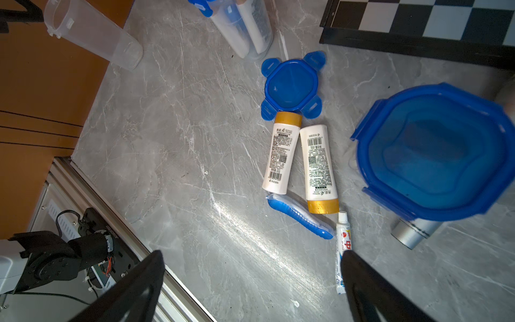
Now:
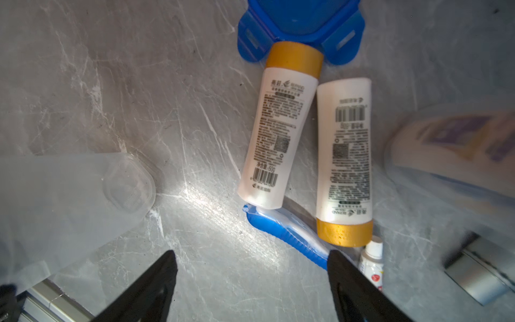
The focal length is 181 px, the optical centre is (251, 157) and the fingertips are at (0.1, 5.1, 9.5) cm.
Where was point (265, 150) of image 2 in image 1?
[274, 162]
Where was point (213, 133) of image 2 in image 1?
[249, 157]
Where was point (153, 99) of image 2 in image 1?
[219, 142]
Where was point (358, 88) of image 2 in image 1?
[317, 129]
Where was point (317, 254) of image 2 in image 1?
[308, 222]
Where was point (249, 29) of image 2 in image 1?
[265, 106]
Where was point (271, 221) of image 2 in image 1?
[281, 203]
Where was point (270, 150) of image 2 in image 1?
[277, 162]
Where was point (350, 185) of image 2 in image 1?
[319, 177]
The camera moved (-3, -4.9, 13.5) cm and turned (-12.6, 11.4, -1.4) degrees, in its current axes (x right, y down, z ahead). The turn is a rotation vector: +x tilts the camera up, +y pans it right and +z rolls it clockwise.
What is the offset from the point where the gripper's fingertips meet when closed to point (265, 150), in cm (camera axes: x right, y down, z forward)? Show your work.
In image 1: (274, 162)
Lens distortion: small
Corrected for the turn = (274, 162) rotated by (12.6, -11.4, 1.4) degrees = (238, 122)
Shift in y = 122 - 150 = -28 px
Pixels from centre = 122 - 157 = -35 px
Depth = (focal length * move down - pixels from centre * move ahead) / shift = (181 * (-4.9) - (-35) * 13.5) / (-28) = (-886.9 - (-472.5)) / (-28) = -414.4 / (-28) = 14.8 cm
Right of the camera = (x - centre x) * depth / focal length = (265 - 251) * 14.8 / 181 = 1.1 cm
Down from the camera = (y - centre y) * depth / focal length = (150 - 157) * 14.8 / 181 = -0.6 cm
From the fingertips = (right, down, depth) - fingertips = (1.1, -0.6, 14.8) - (0.1, 5.1, 9.5) = (1.0, -5.7, 5.3) cm
Would the fingertips close on that exact spot? no
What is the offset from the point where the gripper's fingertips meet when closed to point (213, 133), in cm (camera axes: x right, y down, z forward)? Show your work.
In image 1: (249, 157)
Lens distortion: small
Corrected for the turn = (249, 157) rotated by (12.6, -11.4, 1.4) degrees = (212, 115)
Shift in y = 115 - 133 = -18 px
Pixels from centre = 115 - 157 = -42 px
Depth = (focal length * move down - pixels from centre * move ahead) / shift = (181 * (-4.9) - (-42) * 13.5) / (-18) = (-886.9 - (-567)) / (-18) = -319.9 / (-18) = 17.8 cm
Right of the camera ≈ -3.8 cm
Down from the camera ≈ -2.1 cm
From the fingertips = (right, down, depth) - fingertips = (-3.8, -2.1, 17.8) - (0.1, 5.1, 9.5) = (-3.9, -7.2, 8.3) cm
Would the fingertips close on that exact spot? no
